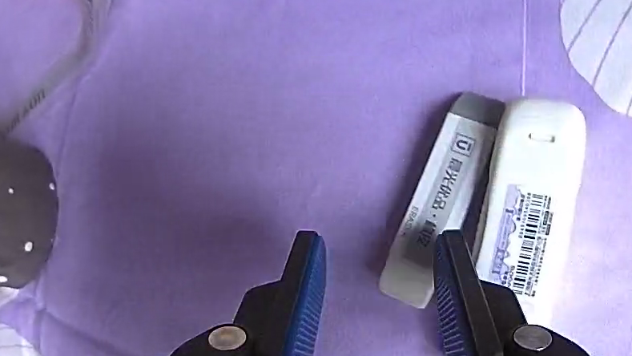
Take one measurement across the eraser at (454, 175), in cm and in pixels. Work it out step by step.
Physical span ≈ 6.5 cm
Endpoints: (401, 301), (487, 98)
Span in pixels = √((487 − 401)² + (301 − 98)²) = 220 px
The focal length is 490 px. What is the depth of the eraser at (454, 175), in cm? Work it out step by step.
Depth = focal length × physical span ÷ span in pixels = 490 × 6.5 ÷ 220 = 14.5 cm
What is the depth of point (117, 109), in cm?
19.3
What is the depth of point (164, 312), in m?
0.16
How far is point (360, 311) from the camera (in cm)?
14.2
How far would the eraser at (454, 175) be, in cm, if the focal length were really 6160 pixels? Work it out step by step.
Depth = focal length × physical span ÷ span in pixels = 6160 × 6.5 ÷ 220 = 182.0 cm
